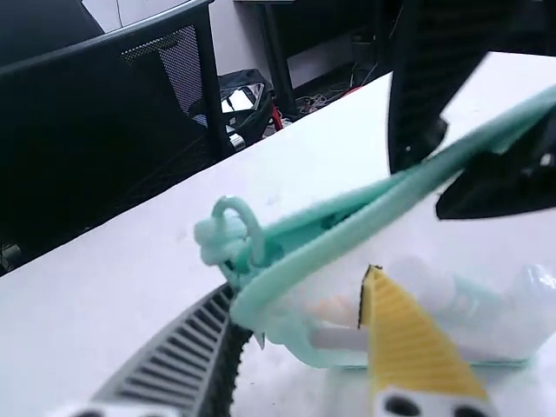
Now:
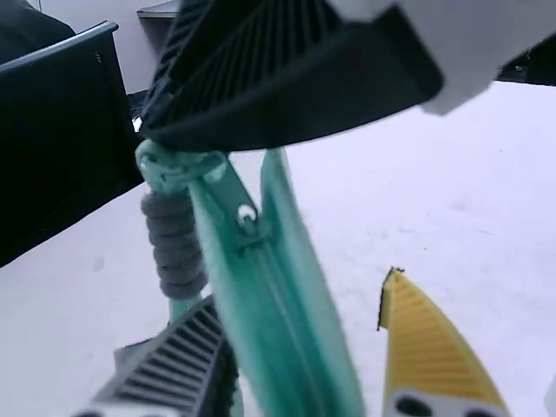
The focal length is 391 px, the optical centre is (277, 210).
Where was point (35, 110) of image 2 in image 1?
[132, 82]
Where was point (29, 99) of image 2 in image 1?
[128, 70]
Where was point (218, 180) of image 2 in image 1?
moved
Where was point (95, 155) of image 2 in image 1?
[184, 130]
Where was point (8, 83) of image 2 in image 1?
[110, 54]
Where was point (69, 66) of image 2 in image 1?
[166, 40]
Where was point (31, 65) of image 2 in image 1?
[132, 37]
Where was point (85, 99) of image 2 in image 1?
[179, 74]
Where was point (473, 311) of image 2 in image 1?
out of view
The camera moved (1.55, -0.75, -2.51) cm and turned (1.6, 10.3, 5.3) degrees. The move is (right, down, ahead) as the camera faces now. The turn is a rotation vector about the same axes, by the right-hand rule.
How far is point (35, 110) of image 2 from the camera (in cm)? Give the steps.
In image 1: (132, 82)
Lens distortion: small
Without the rotation = (132, 82) rotated by (-1.6, -10.3, -5.3) degrees = (35, 101)
Parallax in y = 101 - 110 = -9 px, too small to triangulate
Depth by eye ~ 64.0 cm
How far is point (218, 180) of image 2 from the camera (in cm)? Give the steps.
In image 1: it moved, so can't triangulate
Depth by eye ~ 11.8 cm
